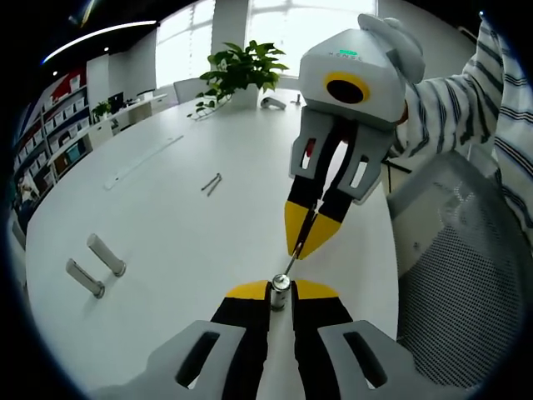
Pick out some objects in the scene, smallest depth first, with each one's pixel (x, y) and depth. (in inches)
green potted plant: [238, 74], 24.6 in
grey mesh chair: [186, 90], 46.7 in

